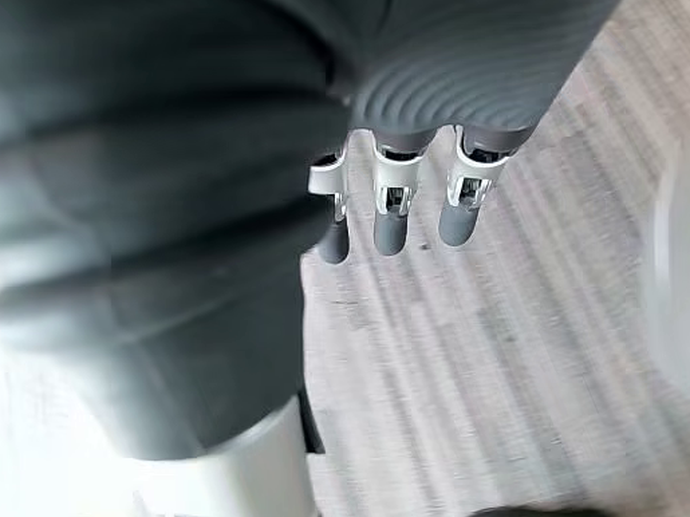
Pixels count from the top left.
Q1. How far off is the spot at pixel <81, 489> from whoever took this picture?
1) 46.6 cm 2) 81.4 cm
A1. 2

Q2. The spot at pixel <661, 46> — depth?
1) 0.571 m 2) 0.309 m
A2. 1

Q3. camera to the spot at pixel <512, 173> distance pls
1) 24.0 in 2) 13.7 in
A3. 1

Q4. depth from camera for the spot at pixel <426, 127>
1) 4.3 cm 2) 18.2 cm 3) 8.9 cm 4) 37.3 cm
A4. 3

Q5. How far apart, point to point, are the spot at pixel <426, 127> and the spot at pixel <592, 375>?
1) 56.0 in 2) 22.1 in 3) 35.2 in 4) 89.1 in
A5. 2

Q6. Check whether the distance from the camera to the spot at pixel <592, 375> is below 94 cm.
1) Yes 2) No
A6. 1

